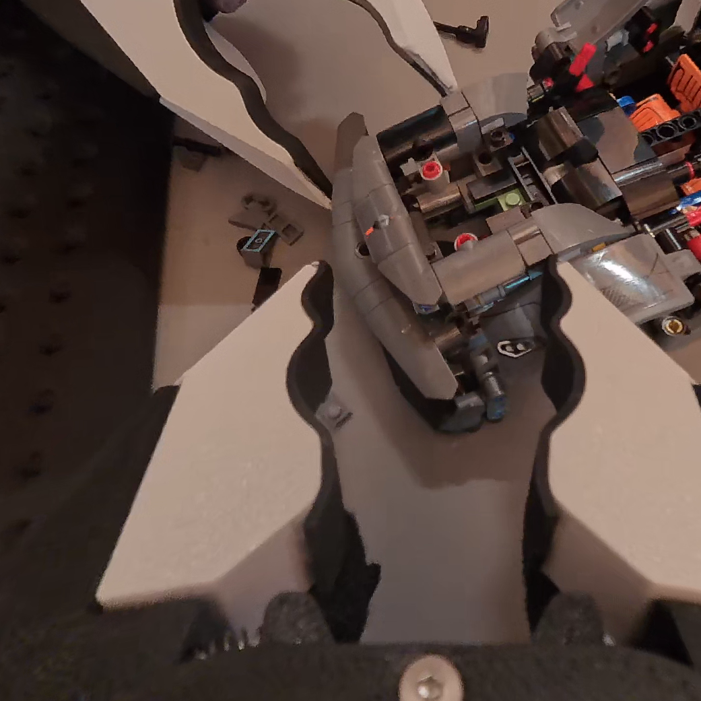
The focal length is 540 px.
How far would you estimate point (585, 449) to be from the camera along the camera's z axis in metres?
0.076

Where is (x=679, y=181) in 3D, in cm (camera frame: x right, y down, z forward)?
(10.6, -5.4, 15.5)

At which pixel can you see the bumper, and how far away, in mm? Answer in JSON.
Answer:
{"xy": [386, 250], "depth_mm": 160}

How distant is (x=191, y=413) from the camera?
9.1cm

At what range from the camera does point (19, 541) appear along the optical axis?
0.190 meters

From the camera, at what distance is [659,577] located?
0.195 feet

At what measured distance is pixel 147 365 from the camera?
0.222 meters

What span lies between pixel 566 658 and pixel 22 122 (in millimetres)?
300

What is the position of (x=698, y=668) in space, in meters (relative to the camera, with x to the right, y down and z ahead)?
(0.035, 0.032, 0.052)

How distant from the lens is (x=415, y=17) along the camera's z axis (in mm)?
160

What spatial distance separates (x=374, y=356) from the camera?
203 millimetres

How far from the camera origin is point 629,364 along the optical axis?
0.089 metres
